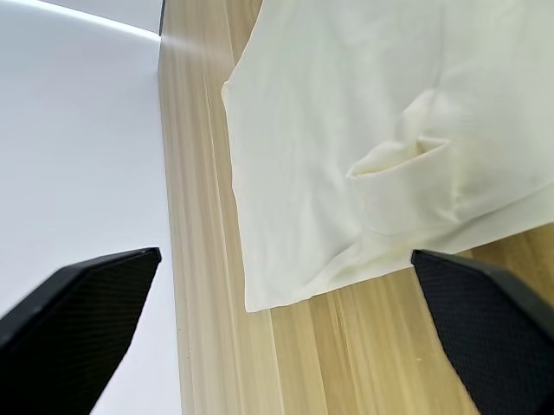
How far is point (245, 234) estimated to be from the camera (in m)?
0.338

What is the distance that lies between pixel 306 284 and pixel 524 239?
152 millimetres

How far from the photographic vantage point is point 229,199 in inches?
14.90

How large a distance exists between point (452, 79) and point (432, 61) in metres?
0.017

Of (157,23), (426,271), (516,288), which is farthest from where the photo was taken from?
(157,23)

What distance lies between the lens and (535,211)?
103 mm

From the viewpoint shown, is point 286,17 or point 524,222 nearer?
point 524,222

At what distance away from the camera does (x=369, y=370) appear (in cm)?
17.4

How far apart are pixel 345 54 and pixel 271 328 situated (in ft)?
0.856

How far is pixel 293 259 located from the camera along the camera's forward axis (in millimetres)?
248

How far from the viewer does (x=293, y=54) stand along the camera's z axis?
23.8cm

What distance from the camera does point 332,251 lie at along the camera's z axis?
7.95 inches

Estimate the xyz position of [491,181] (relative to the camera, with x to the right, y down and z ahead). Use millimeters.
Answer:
(92, -20, 115)

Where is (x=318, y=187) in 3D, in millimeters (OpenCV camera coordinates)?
(31, -32, 215)

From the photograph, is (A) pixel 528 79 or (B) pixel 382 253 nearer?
(A) pixel 528 79

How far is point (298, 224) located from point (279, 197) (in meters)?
0.042

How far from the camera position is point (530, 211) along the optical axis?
0.104 meters

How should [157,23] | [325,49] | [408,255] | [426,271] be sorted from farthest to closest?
[157,23] → [325,49] → [408,255] → [426,271]

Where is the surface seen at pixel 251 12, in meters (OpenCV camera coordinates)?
(-0.035, -0.250, 0.307)

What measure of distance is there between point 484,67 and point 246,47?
28.6 centimetres

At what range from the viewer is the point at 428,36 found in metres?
0.137

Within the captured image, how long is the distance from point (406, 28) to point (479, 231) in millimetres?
118

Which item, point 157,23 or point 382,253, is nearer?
point 382,253
